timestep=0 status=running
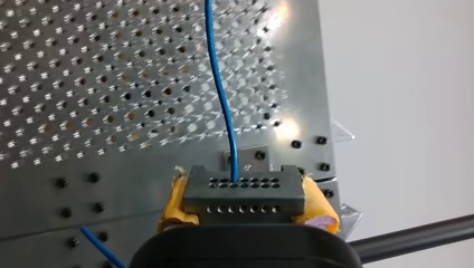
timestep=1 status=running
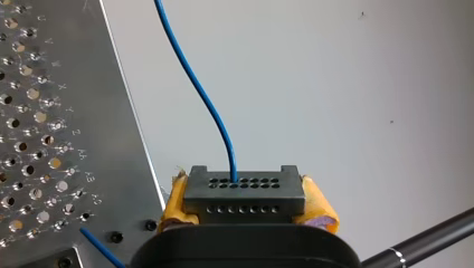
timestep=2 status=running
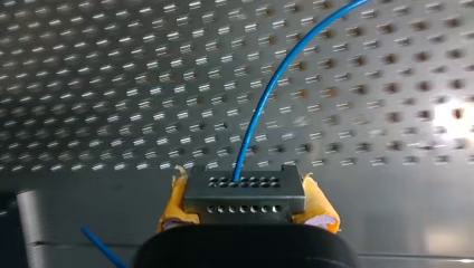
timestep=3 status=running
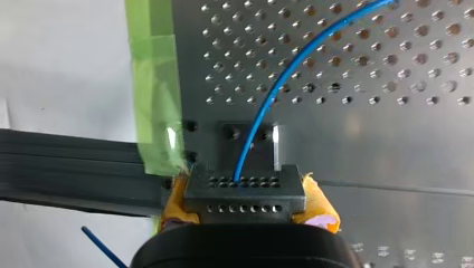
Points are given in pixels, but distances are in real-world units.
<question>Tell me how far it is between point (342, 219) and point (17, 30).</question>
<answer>39.9 centimetres.</answer>
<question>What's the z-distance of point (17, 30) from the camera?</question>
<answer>37.8 centimetres.</answer>
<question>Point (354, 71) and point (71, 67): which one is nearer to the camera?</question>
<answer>Point (354, 71).</answer>
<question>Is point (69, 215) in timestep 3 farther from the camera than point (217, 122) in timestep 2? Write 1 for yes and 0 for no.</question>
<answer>1</answer>
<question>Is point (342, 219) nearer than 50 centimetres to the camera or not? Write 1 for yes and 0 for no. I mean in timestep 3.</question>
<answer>1</answer>
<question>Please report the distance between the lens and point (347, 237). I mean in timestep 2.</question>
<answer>24.4 centimetres.</answer>
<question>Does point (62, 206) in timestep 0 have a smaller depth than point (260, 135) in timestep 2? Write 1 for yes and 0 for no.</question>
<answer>0</answer>
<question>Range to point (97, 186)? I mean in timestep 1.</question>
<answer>28.8 centimetres.</answer>
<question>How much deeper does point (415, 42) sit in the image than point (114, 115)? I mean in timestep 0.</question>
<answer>18.4 centimetres.</answer>
